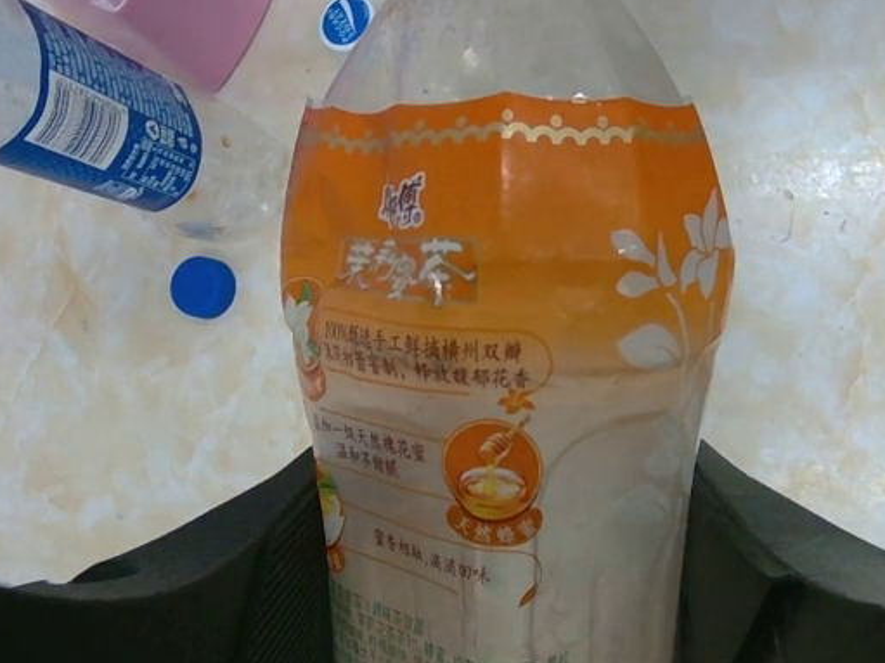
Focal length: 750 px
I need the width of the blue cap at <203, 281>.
Approximately 3.1 cm.

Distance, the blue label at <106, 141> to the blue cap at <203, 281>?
Just about 11.2 cm.

